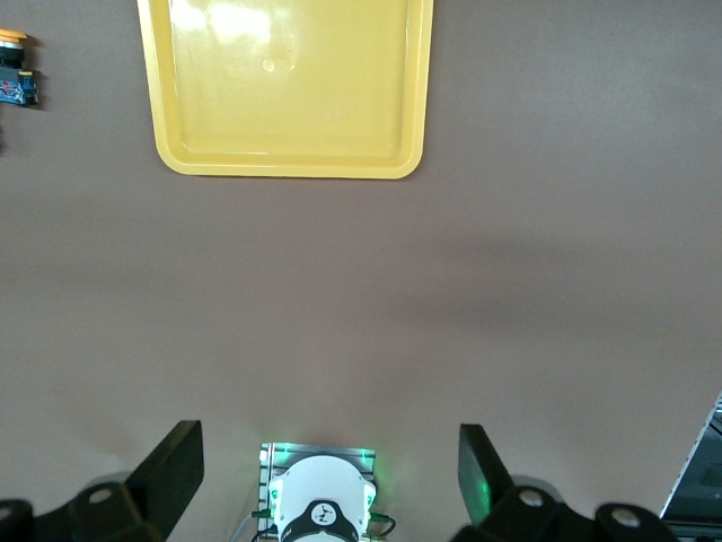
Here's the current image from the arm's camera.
(1) I need to know: is the spot at x=45, y=480 over 10 inches from the camera? Answer in JSON.
Solution: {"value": true}
(2) Which sits further from the lens, the spot at x=624, y=290 or the spot at x=266, y=29? Answer in JSON.
Solution: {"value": "spot at x=624, y=290"}
(3) Give me the range from the camera to the spot at x=260, y=482. Use inches. Answer in JSON.
Solution: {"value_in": 30.3}
(4) Could you figure out which of the spot at x=85, y=515 and the yellow tray @ x=287, y=102 is farther away? Answer in JSON.
Solution: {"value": "yellow tray @ x=287, y=102"}
(5) how far away is the spot at x=325, y=119 from the camera in this shot
Use inches. Answer in JSON.
Solution: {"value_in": 22.1}
(6) Quick one: depth of the spot at x=419, y=149? Use inches. Answer in JSON.
Solution: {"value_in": 21.9}
(7) Estimate how far the yellow tray @ x=287, y=102 lies from the spot at x=266, y=29 in the physical scene. Use inches. Answer in JSON.
Solution: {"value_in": 3.3}
